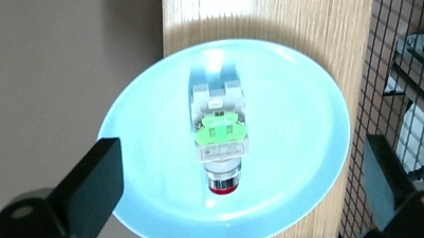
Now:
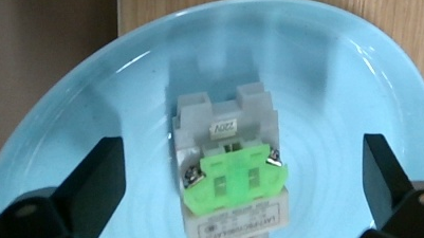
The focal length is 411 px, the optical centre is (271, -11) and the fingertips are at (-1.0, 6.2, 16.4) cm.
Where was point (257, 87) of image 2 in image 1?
[235, 83]
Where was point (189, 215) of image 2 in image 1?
[196, 144]
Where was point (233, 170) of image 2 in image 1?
[218, 125]
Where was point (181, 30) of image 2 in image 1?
[195, 53]
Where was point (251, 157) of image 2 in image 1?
[227, 119]
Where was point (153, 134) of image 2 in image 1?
[181, 103]
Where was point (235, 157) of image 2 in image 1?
[219, 119]
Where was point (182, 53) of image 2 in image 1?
[197, 64]
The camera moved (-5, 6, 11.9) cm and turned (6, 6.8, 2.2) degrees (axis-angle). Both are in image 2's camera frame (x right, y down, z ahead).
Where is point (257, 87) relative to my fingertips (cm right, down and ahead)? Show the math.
Same point in image 1: (235, 83)
Lens distortion: small
Without the rotation = (235, 83) rotated by (-6, -6.8, -2.2) degrees = (188, 134)
Disparity in x = 188 − 257 = -69 px
Pixels from centre = 188 − 271 = -83 px
Depth = (focal length × move right − pixels from centre × move ahead) ÷ disparity = (411 × (-5) − (-83) × 11.9) ÷ (-69) = (-2055 − (-987.7)) ÷ (-69) = -1067.3 ÷ (-69) = 15.5 cm
Right of the camera = (x − centre x) × depth ÷ focal length = (257 − 271) × 15.5 ÷ 411 = -0.5 cm
Down from the camera = (y − centre y) × depth ÷ focal length = (87 − (-11)) × 15.5 ÷ 411 = 3.7 cm
Offset = (right, down, depth) − fingertips = (-0.5, 3.7, 15.5) − (-1.0, 6.2, 16.4) = (0.5, -2.5, -0.9) cm
Would closing now pinch that exact spot? no
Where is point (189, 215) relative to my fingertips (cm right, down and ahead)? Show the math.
Same point in image 1: (196, 144)
Lens distortion: small
Without the rotation = (196, 144) rotated by (-6, -6.8, -2.2) degrees = (147, 205)
Disparity in x = 147 − 189 = -42 px
Pixels from centre = 147 − 271 = -124 px
Depth = (focal length × move right − pixels from centre × move ahead) ÷ disparity = (411 × (-5) − (-124) × 11.9) ÷ (-42) = (-2055 − (-1475.6)) ÷ (-42) = -579.4 ÷ (-42) = 13.8 cm
Right of the camera = (x − centre x) × depth ÷ focal length = (189 − 271) × 13.8 ÷ 411 = -2.8 cm
Down from the camera = (y − centre y) × depth ÷ focal length = (215 − (-11)) × 13.8 ÷ 411 = 7.6 cm
Offset = (right, down, depth) − fingertips = (-2.8, 7.6, 13.8) − (-1.0, 6.2, 16.4) = (-1.8, 1.4, -2.6) cm
Would closing now pinch that exact spot? maybe
